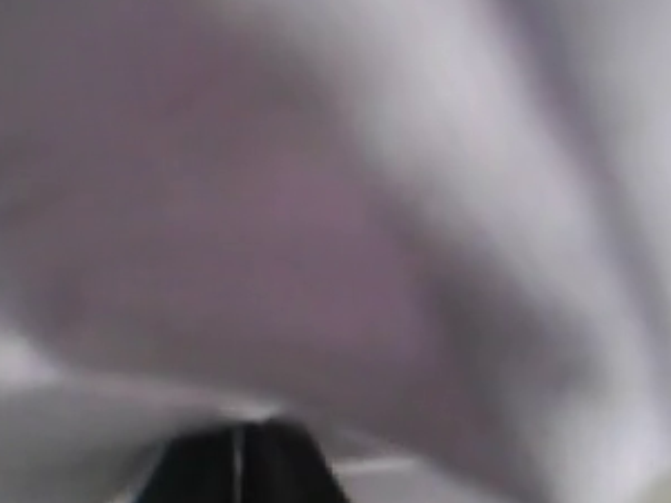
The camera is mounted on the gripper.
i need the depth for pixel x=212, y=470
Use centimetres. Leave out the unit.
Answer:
10.0
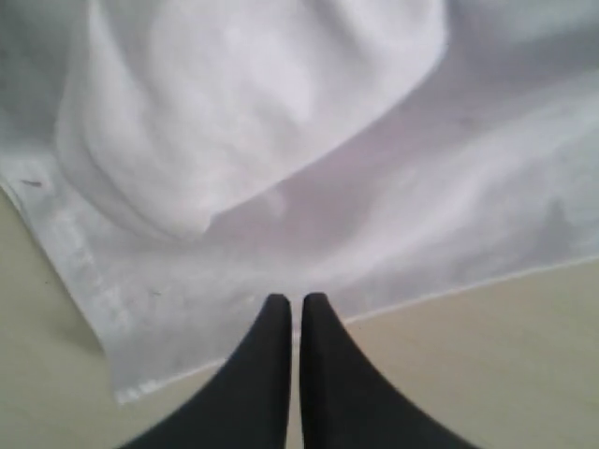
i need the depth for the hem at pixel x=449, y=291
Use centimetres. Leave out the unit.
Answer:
18.3
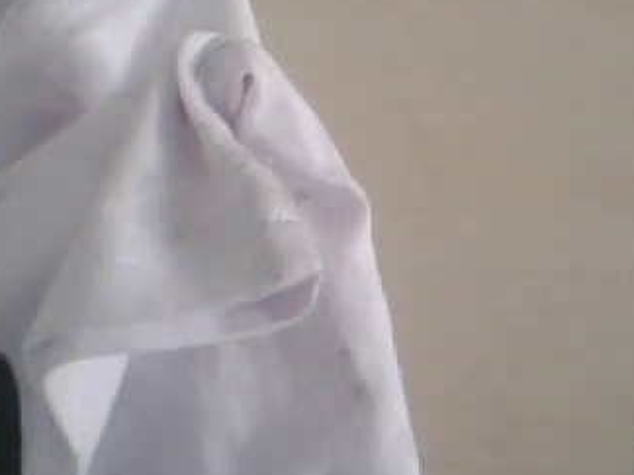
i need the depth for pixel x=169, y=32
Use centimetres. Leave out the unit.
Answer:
21.9
